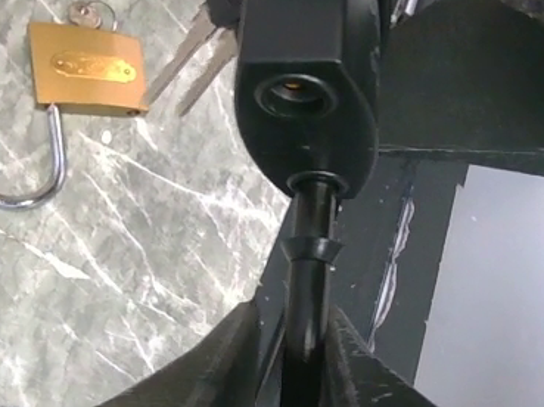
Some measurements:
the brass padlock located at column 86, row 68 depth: 14 inches
